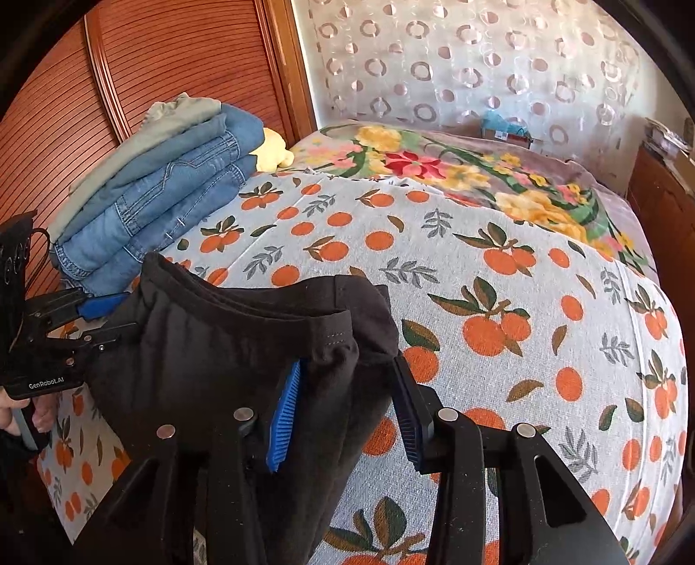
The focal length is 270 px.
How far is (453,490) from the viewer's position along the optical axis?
4.7 centimetres

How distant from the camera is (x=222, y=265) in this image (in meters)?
0.204

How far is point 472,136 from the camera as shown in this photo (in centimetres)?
141.7

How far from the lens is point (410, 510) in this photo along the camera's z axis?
8.8 cm

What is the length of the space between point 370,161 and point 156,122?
74.3cm

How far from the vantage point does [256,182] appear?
29.4 centimetres

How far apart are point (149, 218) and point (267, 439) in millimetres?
245

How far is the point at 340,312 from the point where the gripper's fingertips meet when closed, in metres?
0.029

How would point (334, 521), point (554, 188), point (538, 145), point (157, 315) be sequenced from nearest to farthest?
point (334, 521) → point (157, 315) → point (554, 188) → point (538, 145)

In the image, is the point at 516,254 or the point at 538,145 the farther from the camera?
the point at 538,145

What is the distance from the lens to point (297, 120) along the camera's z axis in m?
1.067

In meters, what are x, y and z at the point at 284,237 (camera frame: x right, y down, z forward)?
(-0.050, -0.048, 0.213)

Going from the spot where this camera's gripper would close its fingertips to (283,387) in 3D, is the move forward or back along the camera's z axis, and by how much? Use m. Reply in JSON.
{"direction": "back", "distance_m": 0.038}

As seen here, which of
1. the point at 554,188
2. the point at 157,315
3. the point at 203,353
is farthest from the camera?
the point at 554,188

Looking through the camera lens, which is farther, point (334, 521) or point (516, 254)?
point (516, 254)

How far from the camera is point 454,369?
0.416 ft

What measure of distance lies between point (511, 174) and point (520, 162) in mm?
142

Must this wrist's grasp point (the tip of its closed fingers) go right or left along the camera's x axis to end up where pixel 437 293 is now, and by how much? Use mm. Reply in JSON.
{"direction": "right", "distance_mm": 54}

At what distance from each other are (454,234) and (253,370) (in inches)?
6.50

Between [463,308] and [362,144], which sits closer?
[463,308]

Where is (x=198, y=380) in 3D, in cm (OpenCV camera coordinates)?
(-8.1, 4.6, 12.9)

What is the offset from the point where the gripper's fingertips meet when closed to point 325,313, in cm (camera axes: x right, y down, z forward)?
(-1.1, -2.8, 0.4)

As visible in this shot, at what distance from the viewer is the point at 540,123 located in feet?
3.545

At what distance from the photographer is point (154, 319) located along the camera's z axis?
0.523 feet

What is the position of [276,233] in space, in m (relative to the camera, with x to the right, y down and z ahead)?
(-0.058, -0.053, 0.218)

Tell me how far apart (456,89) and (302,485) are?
75.94 inches

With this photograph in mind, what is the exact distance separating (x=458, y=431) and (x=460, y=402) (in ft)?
0.182
